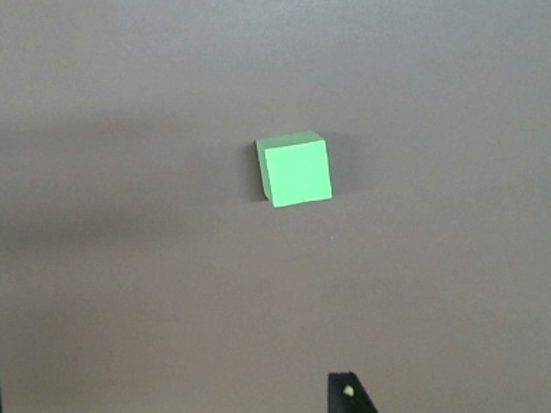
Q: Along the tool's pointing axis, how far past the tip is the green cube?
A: 37.8 centimetres
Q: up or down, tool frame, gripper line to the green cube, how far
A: Up: 3.6 centimetres
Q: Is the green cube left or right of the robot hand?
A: Right
